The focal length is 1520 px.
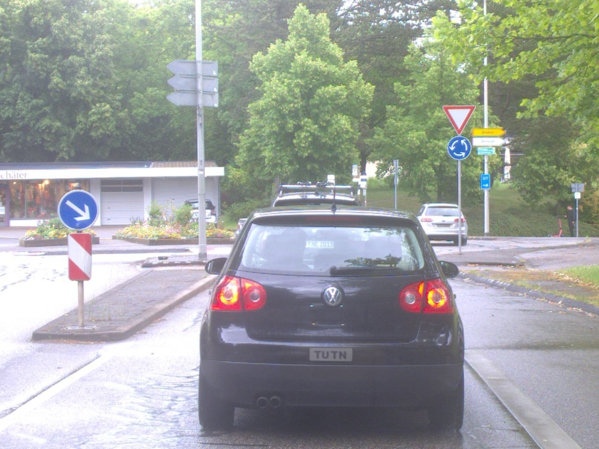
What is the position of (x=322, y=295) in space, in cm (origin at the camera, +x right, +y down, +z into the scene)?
(14, 43, 923)

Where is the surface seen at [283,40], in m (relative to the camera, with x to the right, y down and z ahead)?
(-0.81, -9.59, 79.78)

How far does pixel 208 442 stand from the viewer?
9535 mm

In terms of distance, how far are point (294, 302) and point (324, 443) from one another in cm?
96

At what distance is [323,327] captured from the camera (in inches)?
362

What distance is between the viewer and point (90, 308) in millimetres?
21235

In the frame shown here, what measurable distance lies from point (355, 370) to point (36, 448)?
6.56 ft

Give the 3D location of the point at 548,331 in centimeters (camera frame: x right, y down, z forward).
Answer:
(295, 126, 1796)

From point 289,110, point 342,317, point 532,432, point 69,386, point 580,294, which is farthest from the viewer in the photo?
point 289,110

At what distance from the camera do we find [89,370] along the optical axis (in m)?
13.2

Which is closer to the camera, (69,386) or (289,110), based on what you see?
(69,386)

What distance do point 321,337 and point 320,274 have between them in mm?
1807

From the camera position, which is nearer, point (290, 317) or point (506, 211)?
point (290, 317)

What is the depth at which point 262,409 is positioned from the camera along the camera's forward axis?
31.4 feet

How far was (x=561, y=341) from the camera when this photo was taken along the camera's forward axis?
16.7m

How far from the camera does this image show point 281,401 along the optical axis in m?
9.48

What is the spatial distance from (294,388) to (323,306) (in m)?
0.52

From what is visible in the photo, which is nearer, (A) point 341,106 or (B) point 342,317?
(B) point 342,317

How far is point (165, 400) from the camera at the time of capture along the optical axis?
11.3 m

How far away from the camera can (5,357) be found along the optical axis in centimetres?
1433

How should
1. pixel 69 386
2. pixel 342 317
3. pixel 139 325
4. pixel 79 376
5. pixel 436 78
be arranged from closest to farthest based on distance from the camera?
pixel 342 317, pixel 69 386, pixel 79 376, pixel 139 325, pixel 436 78

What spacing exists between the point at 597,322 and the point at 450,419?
1055 cm

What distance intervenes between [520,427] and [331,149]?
62325 mm
